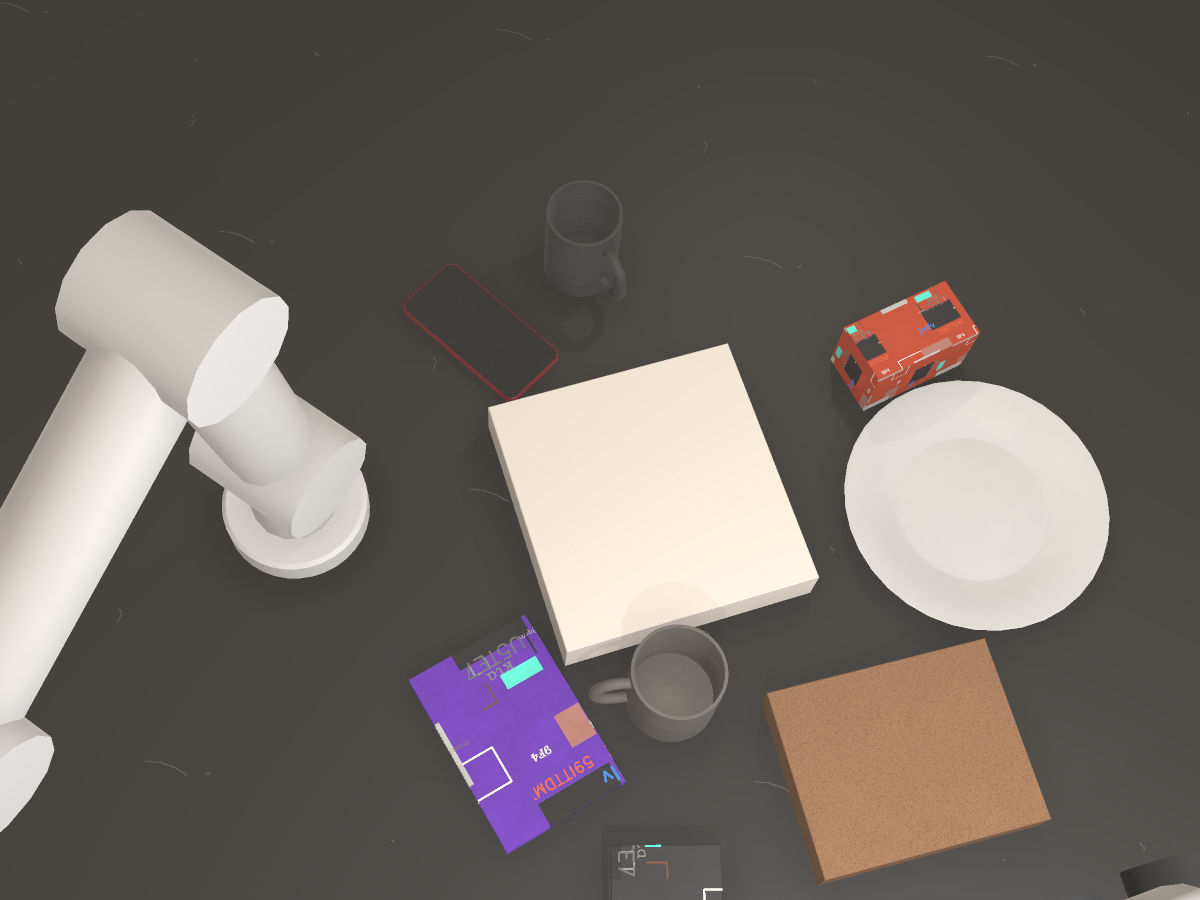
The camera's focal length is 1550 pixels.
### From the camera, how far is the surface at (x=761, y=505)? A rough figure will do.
Approximately 1.5 meters.

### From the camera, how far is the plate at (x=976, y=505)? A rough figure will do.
Approximately 1.5 meters.

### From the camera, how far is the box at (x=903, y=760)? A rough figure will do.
Approximately 1.4 meters.

